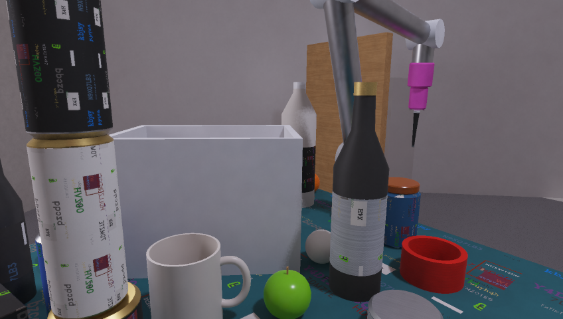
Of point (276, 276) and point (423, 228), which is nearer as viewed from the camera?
point (276, 276)

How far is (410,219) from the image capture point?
0.600 meters

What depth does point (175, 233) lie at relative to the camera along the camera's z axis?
503mm

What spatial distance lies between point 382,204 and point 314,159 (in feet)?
1.300

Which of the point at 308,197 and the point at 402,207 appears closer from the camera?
the point at 402,207

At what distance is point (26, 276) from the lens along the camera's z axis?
45.0 centimetres

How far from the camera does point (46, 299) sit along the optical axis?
0.389 m

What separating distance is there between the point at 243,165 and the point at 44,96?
302 mm

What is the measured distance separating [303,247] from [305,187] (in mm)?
224

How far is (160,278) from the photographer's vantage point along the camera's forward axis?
14.19 inches

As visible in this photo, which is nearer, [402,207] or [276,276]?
[276,276]

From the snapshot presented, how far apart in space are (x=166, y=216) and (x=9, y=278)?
20.7 centimetres

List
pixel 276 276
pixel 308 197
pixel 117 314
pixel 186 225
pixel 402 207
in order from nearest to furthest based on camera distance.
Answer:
1. pixel 117 314
2. pixel 276 276
3. pixel 186 225
4. pixel 402 207
5. pixel 308 197

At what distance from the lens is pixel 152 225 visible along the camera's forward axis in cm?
49.7

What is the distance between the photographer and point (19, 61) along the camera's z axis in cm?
20.5

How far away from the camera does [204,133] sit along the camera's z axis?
2.168 feet

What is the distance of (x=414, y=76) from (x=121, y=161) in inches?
29.69

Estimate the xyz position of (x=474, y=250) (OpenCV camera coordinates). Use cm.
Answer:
(36.0, 17.0, 61.0)

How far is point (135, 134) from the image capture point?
591 mm

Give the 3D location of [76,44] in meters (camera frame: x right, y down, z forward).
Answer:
(-0.131, -0.074, 0.209)

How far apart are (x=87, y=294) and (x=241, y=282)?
0.294 m

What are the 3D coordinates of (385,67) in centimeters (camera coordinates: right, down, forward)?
(59.1, -52.3, 185.8)

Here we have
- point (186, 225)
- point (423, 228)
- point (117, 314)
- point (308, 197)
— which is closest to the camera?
point (117, 314)
